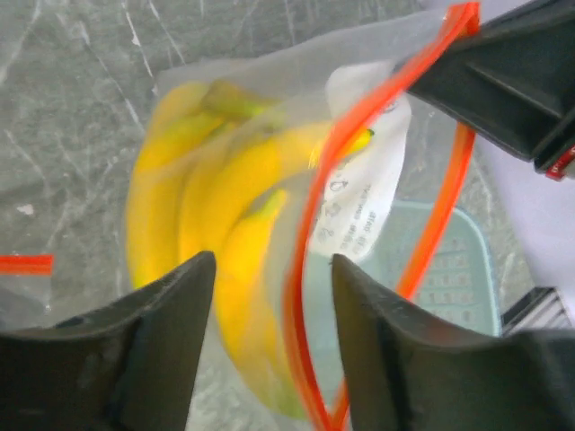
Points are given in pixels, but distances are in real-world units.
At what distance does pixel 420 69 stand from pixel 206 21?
17.66 inches

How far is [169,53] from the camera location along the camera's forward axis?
1.563ft

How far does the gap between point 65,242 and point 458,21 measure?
0.41 m

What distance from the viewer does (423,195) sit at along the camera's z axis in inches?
25.04

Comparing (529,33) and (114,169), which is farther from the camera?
(114,169)

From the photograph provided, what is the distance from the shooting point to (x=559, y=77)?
0.15 meters

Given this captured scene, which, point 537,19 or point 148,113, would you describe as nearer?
point 537,19

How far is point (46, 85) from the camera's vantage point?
403 mm

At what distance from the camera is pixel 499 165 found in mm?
763

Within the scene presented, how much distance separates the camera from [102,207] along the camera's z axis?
404mm

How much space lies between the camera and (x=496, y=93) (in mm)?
166

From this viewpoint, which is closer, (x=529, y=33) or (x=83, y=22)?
(x=529, y=33)

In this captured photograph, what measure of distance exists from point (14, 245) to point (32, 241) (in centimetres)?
1.6

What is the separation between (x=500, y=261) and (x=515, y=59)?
65.2cm

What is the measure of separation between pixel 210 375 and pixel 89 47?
43.0 cm

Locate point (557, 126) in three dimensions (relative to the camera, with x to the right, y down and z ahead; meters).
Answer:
(0.121, -0.041, 0.155)

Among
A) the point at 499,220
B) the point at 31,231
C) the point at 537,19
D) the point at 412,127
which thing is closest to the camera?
the point at 537,19

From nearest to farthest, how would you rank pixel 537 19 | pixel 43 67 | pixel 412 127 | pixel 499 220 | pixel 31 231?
pixel 537 19
pixel 31 231
pixel 43 67
pixel 412 127
pixel 499 220

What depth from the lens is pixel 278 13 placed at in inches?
22.56

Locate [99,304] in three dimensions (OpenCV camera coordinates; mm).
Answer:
(-206, 96, 383)

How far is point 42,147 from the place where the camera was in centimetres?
38.9

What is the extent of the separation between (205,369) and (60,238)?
22.1cm

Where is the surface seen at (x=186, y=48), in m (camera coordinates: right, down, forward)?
(-0.140, -0.238, 0.489)
